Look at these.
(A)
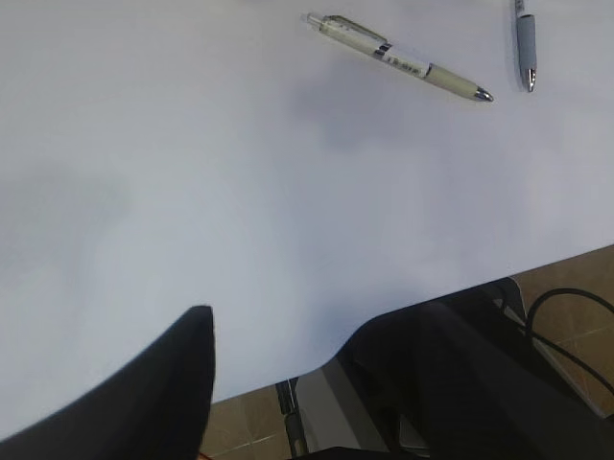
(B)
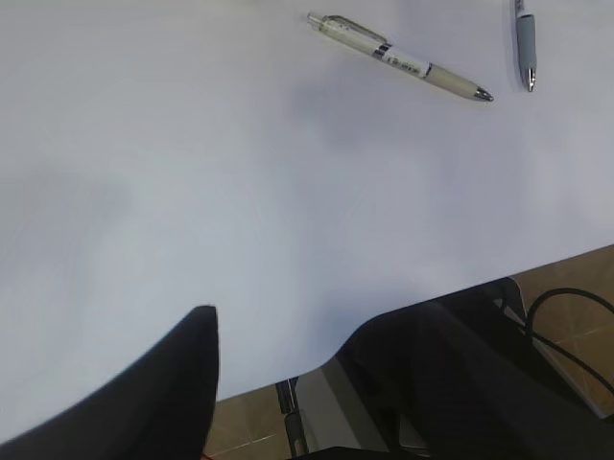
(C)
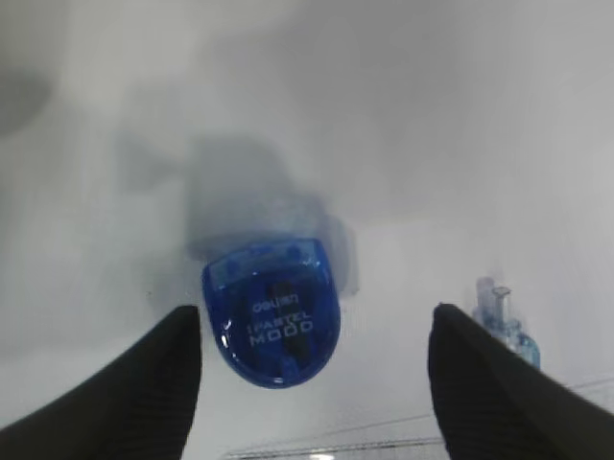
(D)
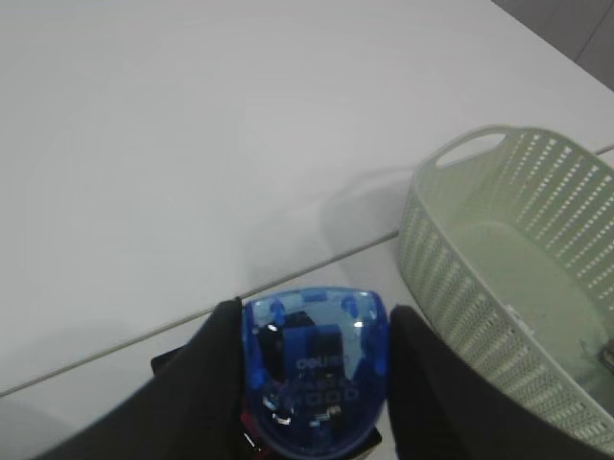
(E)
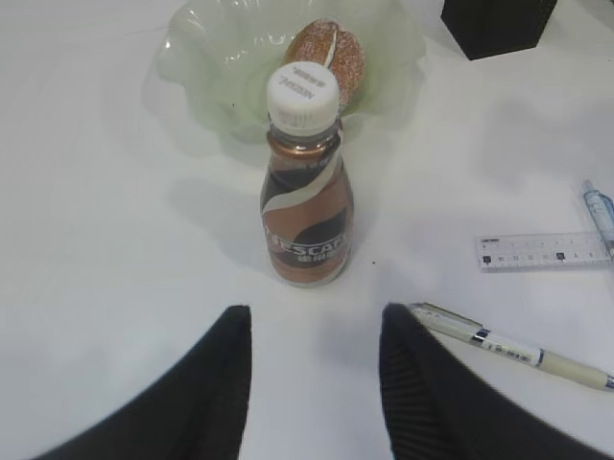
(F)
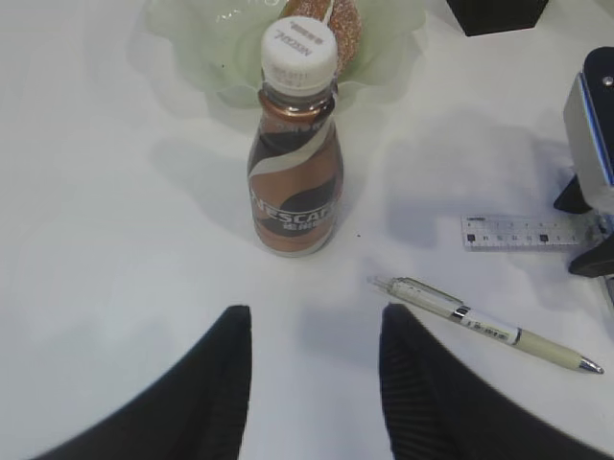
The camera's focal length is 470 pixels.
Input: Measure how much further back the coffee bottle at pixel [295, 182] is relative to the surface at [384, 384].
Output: 13.4 cm
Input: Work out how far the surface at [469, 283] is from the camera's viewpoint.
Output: 32.3 cm
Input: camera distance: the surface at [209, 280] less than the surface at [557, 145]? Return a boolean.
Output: True
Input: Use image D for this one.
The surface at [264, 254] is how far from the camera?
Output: 36.5 cm
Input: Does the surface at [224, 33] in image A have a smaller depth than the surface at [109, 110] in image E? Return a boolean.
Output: True
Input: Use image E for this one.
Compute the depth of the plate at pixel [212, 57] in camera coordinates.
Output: 43.2 cm
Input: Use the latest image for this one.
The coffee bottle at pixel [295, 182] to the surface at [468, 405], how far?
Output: 18.3 cm
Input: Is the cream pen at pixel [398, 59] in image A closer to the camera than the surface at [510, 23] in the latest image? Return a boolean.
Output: True
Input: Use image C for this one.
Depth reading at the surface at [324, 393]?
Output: 15.4 cm
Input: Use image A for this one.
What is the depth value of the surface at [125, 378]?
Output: 8.3 cm
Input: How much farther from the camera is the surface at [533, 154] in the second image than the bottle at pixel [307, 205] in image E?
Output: 11.2 cm
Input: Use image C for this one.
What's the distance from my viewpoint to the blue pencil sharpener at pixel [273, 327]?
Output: 12.8 cm
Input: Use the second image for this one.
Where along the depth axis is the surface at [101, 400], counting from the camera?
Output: 7.7 cm
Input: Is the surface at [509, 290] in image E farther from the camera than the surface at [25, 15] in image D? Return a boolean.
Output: False
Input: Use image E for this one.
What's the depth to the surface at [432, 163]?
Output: 39.0 cm
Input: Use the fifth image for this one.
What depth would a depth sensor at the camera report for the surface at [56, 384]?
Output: 30.2 cm
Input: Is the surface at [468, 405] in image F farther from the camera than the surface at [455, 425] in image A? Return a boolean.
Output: False
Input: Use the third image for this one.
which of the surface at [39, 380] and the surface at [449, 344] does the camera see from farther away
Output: The surface at [39, 380]
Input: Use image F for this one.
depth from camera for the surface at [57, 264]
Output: 32.0 cm
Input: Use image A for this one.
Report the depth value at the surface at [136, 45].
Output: 32.6 cm
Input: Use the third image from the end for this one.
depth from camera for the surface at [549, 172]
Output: 37.1 cm
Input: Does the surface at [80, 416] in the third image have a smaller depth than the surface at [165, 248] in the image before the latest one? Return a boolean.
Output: True
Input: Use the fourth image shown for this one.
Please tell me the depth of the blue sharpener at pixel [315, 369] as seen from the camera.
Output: 10.3 cm
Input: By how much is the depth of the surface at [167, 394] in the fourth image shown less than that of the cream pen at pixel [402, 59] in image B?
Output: 26.3 cm
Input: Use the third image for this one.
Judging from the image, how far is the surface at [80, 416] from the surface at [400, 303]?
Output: 10.4 cm
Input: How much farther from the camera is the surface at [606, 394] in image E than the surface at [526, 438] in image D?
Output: 22.4 cm
